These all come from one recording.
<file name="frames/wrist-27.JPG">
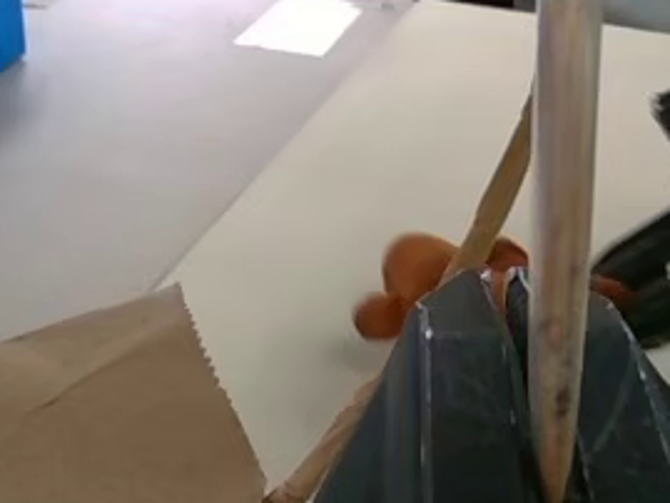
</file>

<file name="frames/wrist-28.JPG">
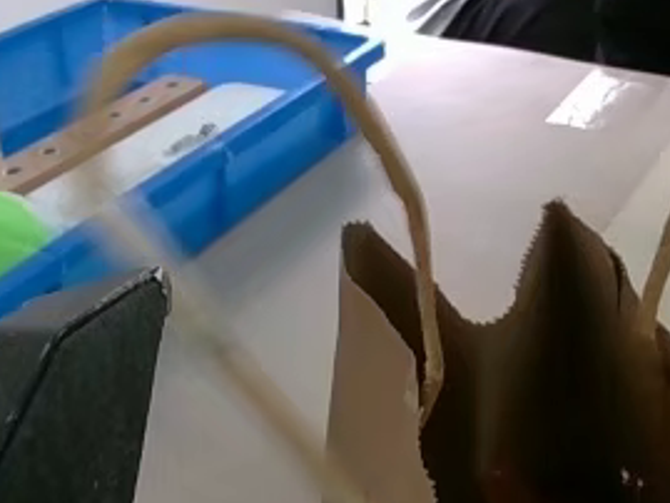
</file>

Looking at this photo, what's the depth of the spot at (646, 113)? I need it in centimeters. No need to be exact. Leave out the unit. 69
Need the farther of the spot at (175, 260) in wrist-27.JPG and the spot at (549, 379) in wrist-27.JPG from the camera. spot at (175, 260) in wrist-27.JPG
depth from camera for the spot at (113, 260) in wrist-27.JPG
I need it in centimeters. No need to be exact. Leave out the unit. 44
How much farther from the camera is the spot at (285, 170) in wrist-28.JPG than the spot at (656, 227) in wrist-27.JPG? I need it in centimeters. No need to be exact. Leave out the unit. 30
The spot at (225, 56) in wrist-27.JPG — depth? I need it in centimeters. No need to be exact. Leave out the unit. 64
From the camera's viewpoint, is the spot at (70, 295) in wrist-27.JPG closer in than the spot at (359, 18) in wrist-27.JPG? Yes.
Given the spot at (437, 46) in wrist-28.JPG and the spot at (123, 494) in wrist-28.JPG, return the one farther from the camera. spot at (437, 46) in wrist-28.JPG
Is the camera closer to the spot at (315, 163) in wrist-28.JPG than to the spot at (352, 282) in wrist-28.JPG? No.
